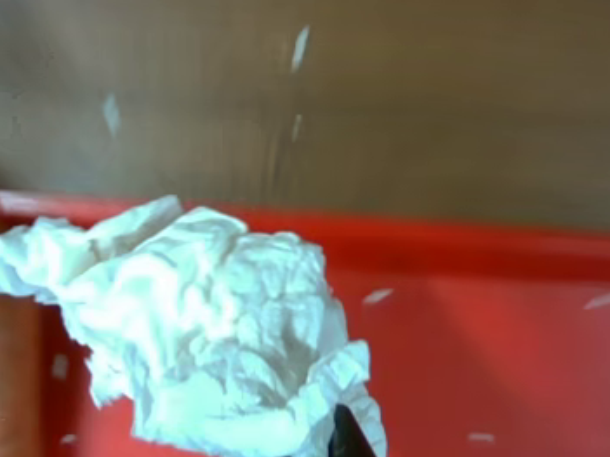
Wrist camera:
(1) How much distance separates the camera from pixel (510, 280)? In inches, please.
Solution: It's about 6.8in away.
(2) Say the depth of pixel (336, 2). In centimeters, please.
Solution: Pixel (336, 2) sits about 18.3cm away.
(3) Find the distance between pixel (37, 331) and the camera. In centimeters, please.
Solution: Maybe 15.8cm.
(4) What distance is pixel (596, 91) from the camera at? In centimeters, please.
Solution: Somewhere near 18.1cm.
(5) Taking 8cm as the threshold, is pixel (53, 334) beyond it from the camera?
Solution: Yes.
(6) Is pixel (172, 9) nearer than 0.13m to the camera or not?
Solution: No.
